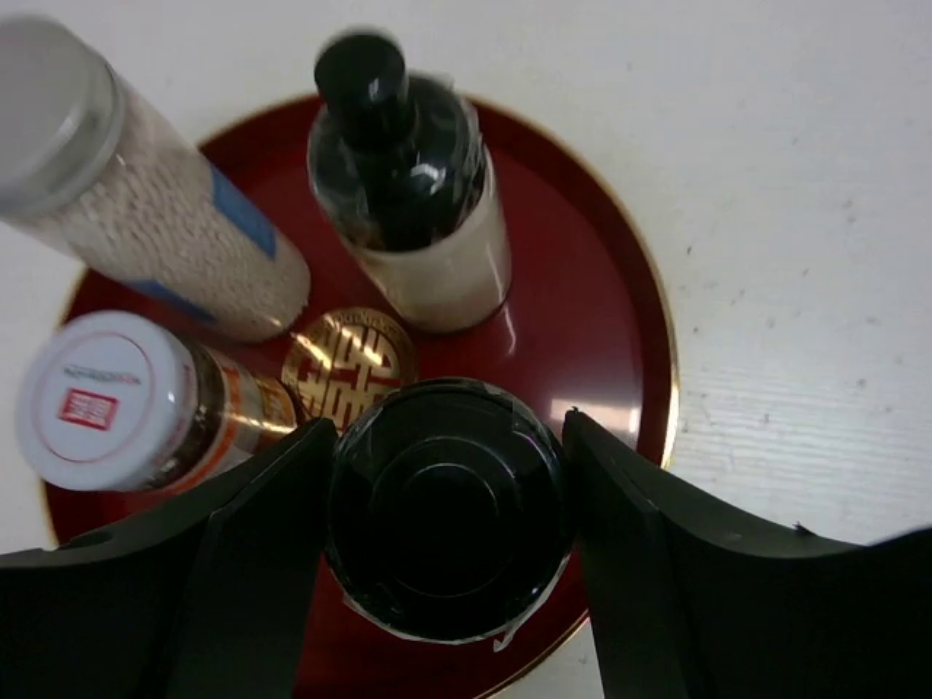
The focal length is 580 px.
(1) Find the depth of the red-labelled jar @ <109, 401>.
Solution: Around 18.8 centimeters.
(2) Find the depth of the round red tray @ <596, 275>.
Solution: Around 27.5 centimeters.
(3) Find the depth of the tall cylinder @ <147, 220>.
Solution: Around 18.8 centimeters.
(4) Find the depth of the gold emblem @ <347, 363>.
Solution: Around 28.3 centimeters.
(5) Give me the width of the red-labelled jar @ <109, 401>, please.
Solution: It measures about 5.6 centimeters.
